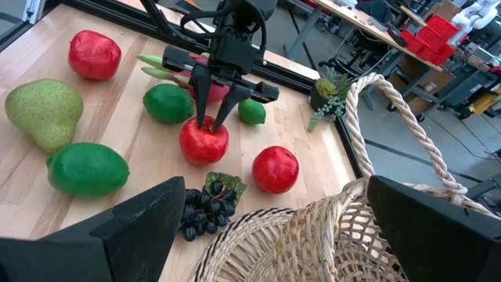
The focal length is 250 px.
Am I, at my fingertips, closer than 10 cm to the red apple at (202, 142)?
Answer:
Nope
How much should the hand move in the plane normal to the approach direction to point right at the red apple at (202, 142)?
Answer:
8.5 cm to the left / 7.7 cm down
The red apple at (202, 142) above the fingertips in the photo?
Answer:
Yep
